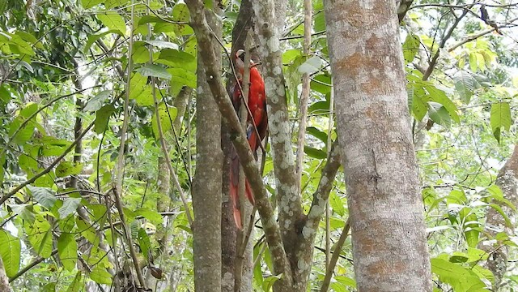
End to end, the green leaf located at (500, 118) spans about 0.17 m.
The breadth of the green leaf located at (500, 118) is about 0.09 m.
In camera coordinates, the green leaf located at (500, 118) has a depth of 3.96 m.
